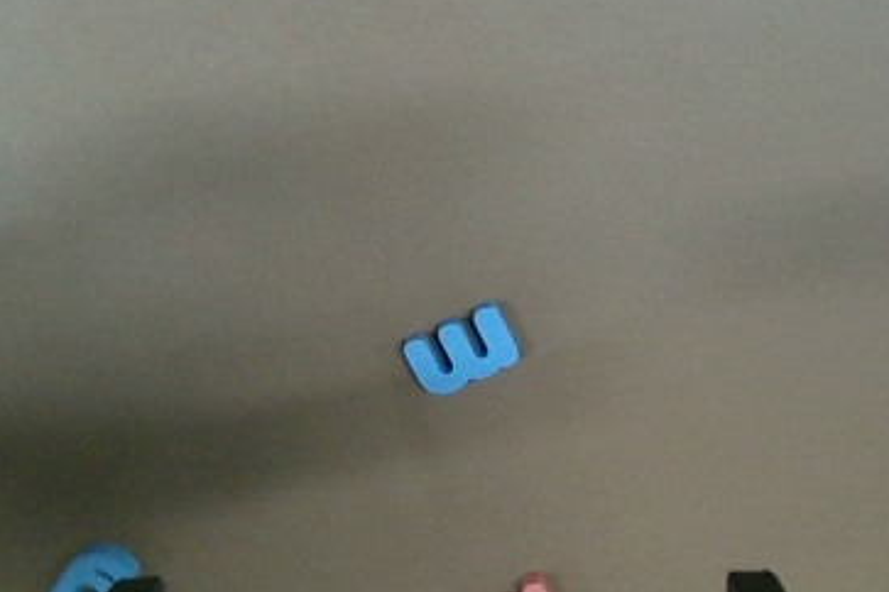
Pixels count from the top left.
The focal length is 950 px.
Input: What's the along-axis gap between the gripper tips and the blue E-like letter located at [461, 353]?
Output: 0.172 m
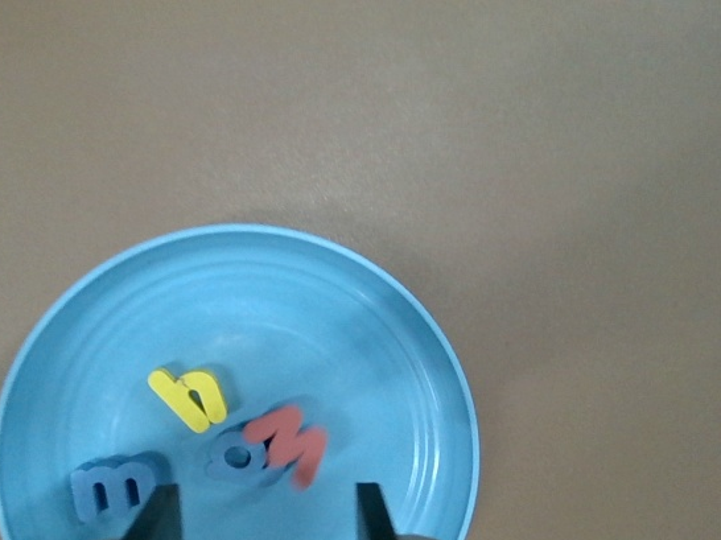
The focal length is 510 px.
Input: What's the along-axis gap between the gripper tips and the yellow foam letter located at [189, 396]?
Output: 0.057 m
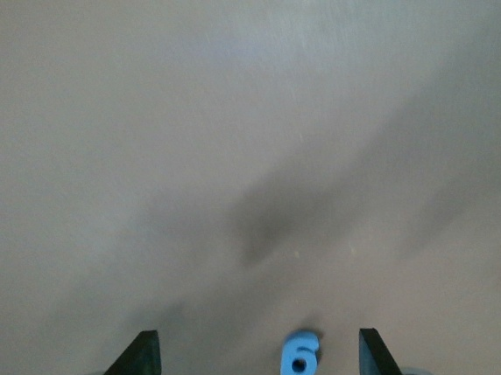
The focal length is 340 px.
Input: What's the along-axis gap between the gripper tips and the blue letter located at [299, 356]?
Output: 0.053 m
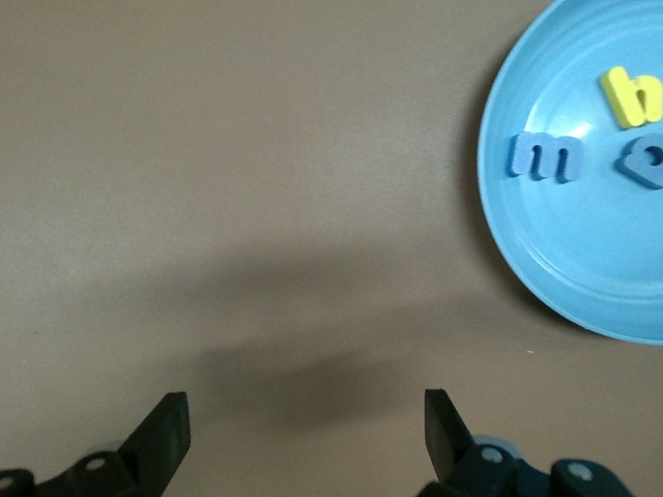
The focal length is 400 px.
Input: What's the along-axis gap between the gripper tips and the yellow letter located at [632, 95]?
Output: 0.061 m
